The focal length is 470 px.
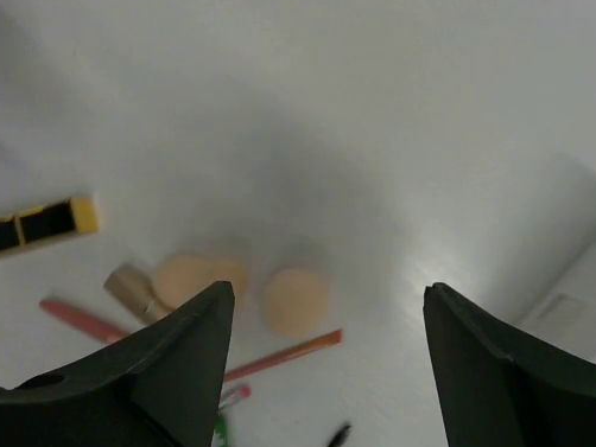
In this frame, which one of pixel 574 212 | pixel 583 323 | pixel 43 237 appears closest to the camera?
pixel 583 323

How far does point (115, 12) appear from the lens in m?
0.317

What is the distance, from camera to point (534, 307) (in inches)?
10.88

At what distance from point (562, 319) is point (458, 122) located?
0.131 m

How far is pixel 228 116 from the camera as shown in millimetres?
306

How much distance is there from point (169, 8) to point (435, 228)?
225 mm

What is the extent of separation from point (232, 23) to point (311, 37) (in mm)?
53

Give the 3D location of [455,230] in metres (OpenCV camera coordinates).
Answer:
(0.099, 0.004, 0.287)

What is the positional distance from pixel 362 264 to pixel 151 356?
0.216m

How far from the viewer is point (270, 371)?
11.88 inches

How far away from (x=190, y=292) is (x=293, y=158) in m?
0.104

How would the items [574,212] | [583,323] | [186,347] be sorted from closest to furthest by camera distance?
[186,347], [583,323], [574,212]

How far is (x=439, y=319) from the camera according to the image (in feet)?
0.412

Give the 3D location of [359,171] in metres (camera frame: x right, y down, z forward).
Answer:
(0.039, -0.033, 0.295)

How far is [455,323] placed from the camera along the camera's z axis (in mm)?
110

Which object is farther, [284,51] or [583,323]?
[284,51]

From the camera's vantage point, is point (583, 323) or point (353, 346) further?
point (353, 346)

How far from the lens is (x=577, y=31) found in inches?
10.92

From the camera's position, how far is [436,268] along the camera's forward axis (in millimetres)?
288

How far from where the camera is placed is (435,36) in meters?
0.289

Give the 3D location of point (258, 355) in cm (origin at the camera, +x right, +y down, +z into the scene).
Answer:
(-2.5, 8.5, 30.3)

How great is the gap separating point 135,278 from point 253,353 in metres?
0.088

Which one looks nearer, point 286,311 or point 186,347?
point 186,347
